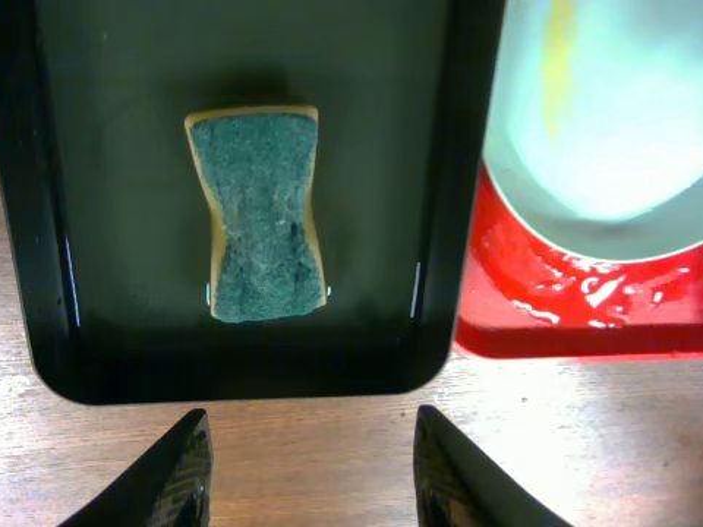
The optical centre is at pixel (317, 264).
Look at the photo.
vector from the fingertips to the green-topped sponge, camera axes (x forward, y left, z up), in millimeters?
[110, 22, 55]
